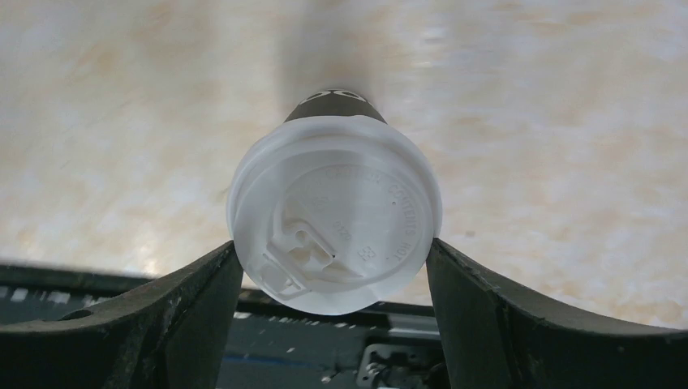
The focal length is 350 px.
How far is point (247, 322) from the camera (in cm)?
32.9
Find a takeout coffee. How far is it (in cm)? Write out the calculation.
Pixel: (334, 223)
Endpoints: (255, 282), (410, 141)
Apparent size = sqrt((410 - 255)^2 + (282 - 141)^2) = 210 px
Physical size: about 8.1 cm
Depth = focal length * physical size / apparent size = 350 * 8.1 / 210 = 13.5 cm
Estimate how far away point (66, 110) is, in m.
0.226
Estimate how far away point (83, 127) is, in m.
0.232
